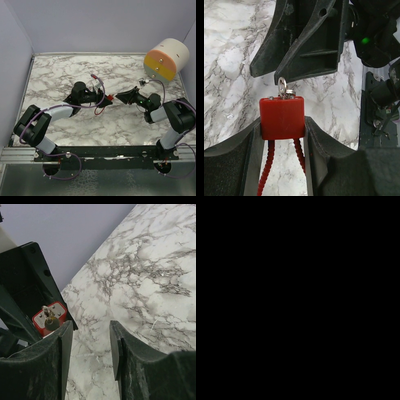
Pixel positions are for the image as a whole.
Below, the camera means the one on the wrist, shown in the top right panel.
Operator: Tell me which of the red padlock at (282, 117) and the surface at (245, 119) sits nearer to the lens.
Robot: red padlock at (282, 117)
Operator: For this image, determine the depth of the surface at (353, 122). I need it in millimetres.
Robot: 399
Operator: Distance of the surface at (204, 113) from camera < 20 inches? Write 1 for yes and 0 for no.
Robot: 1
